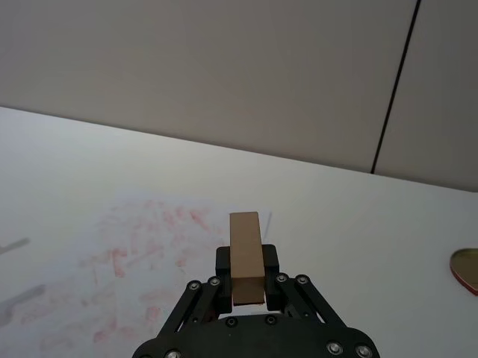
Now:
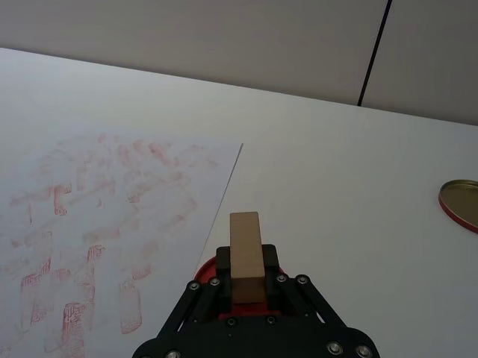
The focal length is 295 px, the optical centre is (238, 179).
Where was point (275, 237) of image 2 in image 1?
hidden
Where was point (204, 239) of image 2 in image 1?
hidden
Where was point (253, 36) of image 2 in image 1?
[277, 115]
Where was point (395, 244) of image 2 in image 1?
[412, 309]
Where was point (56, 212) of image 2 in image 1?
[116, 275]
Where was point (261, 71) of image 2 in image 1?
[284, 142]
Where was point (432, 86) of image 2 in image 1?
[437, 158]
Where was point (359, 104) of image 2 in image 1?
[372, 171]
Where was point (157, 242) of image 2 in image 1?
hidden
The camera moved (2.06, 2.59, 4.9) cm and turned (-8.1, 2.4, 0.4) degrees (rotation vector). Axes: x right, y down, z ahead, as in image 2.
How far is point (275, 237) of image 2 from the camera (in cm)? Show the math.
Same point in image 1: hidden, so can't triangulate
Estimated depth: about 23.2 cm
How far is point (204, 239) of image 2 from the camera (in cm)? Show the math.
Same point in image 1: hidden, so can't triangulate
Estimated depth: about 22.9 cm
